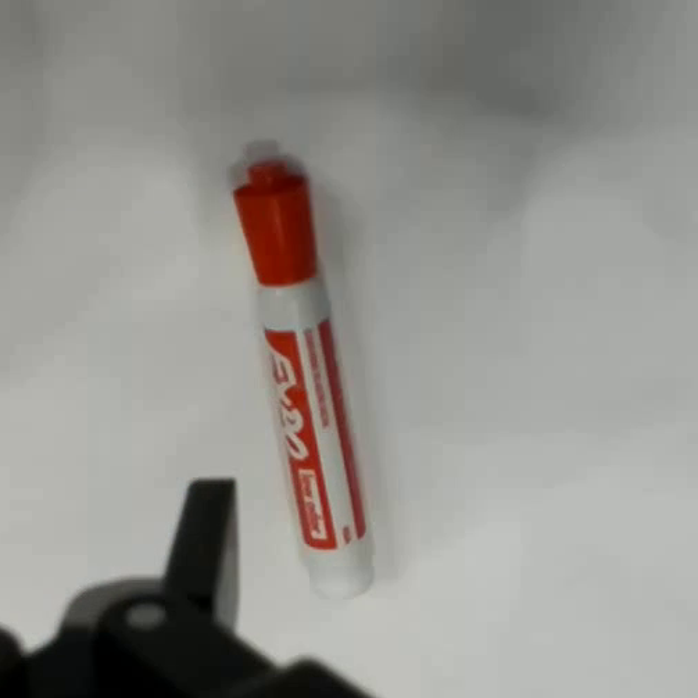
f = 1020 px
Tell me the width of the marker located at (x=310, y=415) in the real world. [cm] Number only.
1.8
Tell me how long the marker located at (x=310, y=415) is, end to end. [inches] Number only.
4.9
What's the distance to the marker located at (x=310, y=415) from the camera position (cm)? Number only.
26.4
